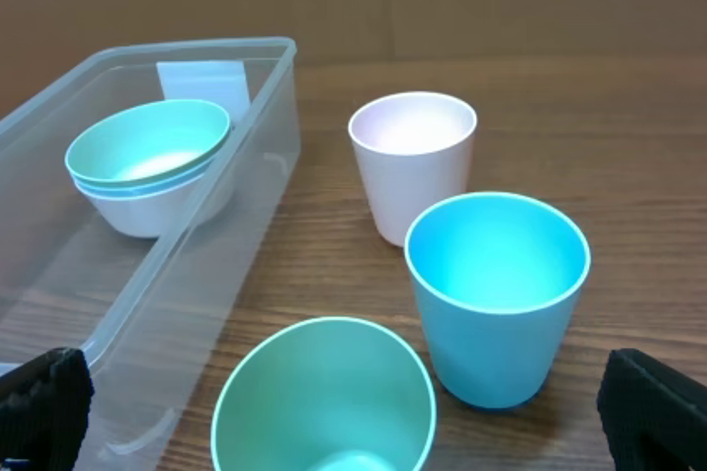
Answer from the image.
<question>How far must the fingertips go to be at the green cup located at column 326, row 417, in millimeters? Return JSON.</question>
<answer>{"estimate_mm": 151}</answer>
